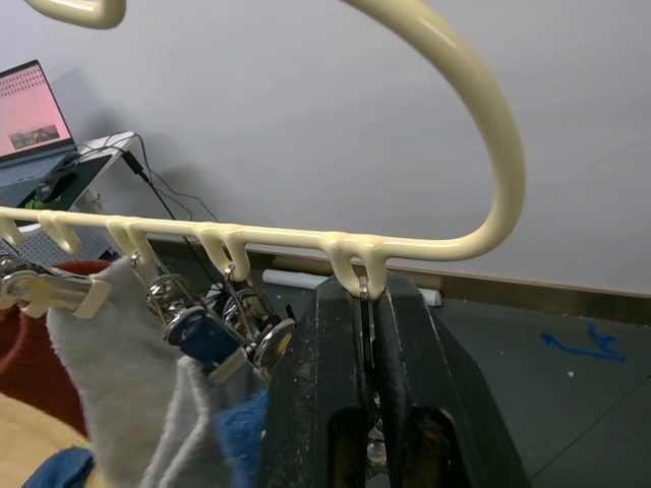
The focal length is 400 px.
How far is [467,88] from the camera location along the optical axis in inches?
2.62

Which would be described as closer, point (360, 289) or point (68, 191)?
point (360, 289)

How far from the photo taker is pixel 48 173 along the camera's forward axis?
3.297 ft

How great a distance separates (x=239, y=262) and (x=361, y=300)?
0.036m

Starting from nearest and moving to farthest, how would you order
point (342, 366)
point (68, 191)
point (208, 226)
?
point (342, 366) < point (208, 226) < point (68, 191)

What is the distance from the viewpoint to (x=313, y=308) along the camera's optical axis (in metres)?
0.080

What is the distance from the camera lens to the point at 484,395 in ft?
0.208

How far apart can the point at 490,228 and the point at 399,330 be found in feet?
0.084

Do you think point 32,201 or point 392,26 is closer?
point 392,26

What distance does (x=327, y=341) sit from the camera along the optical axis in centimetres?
6.9

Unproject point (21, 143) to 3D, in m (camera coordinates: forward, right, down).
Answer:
(1.100, -0.847, -0.274)

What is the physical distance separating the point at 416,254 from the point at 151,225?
76mm

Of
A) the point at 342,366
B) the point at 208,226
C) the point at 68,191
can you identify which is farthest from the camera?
the point at 68,191

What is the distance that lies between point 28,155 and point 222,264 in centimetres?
131.0

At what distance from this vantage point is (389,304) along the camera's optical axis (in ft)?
0.262

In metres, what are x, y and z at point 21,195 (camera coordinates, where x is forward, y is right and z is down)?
(0.960, -0.739, -0.112)

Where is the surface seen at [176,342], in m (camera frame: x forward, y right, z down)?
(0.104, -0.039, 0.026)

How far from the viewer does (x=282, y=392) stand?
0.207ft

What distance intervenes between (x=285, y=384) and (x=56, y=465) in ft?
1.321

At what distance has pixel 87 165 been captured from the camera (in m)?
0.981

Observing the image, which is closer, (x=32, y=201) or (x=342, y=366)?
(x=342, y=366)

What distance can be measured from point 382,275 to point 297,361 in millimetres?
27

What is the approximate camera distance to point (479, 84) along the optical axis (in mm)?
66
